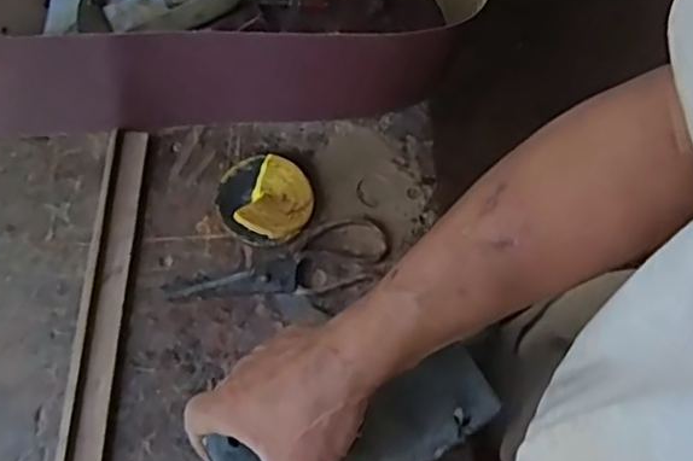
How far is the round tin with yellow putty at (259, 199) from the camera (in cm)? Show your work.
Edges: (215, 199), (315, 199)
Actual size ~ 9.5 cm
Size in the image = 315 - 215 = 100 px
Focal length ~ 690 px
Distance from the camera = focal length * actual size / size in the image = 690 * 9.5 / 100 = 65.5 cm
